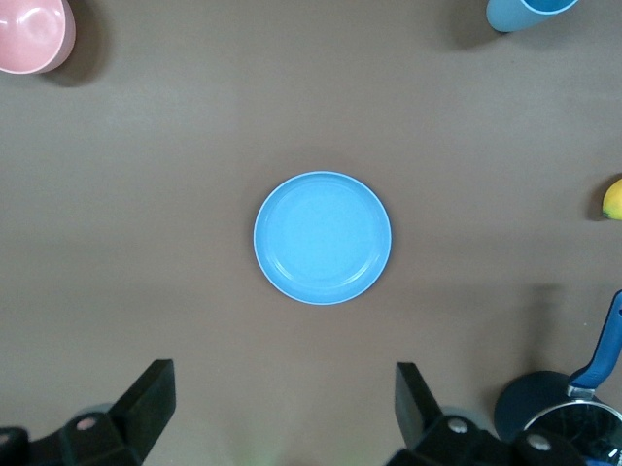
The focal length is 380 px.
Q: From this photo, how wide is the round sky-blue plate seen at (321, 239)?
A: Measured across, the round sky-blue plate seen at (321, 239) comes to 20.3 centimetres.
Q: How much distance lies between the blue handle seen at (602, 360) and the round sky-blue plate seen at (321, 239), point to point?
A: In the real scene, the blue handle seen at (602, 360) and the round sky-blue plate seen at (321, 239) are separated by 41.4 centimetres, point to point.
Q: Roughly how far is the brown bench seen at (194, 137) from the pink bowl seen at (33, 33) in the actual scene?
A: The distance of the brown bench seen at (194, 137) from the pink bowl seen at (33, 33) is about 25.5 centimetres.
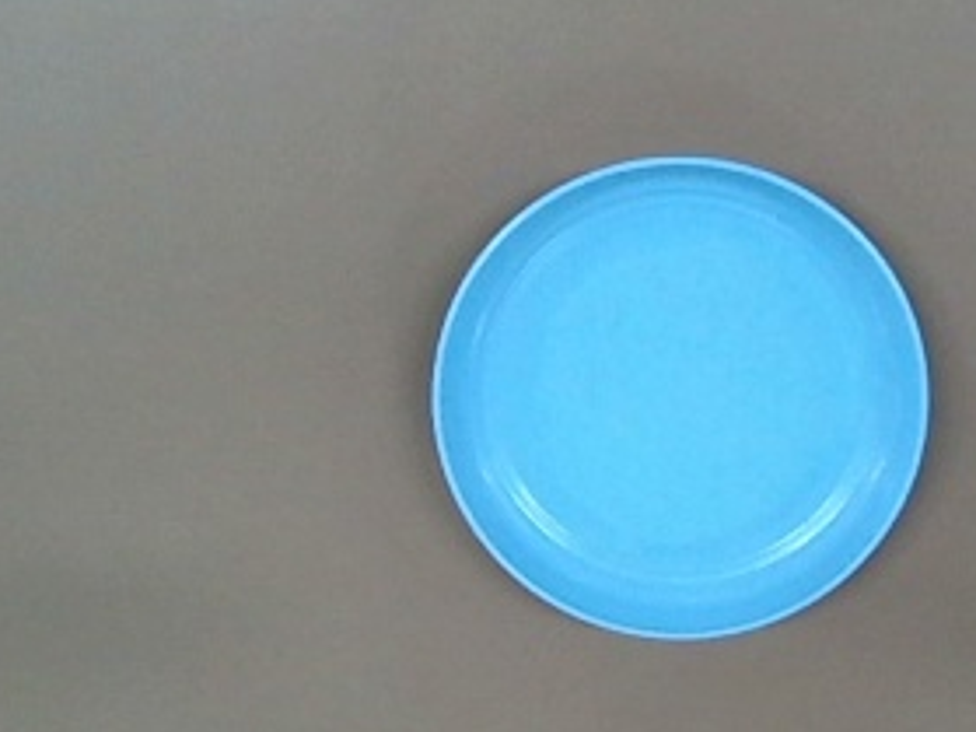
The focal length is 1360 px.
Q: From this photo, how wide is the blue plate seen at (680, 401)?
A: Measured across, the blue plate seen at (680, 401) comes to 20.3 centimetres.
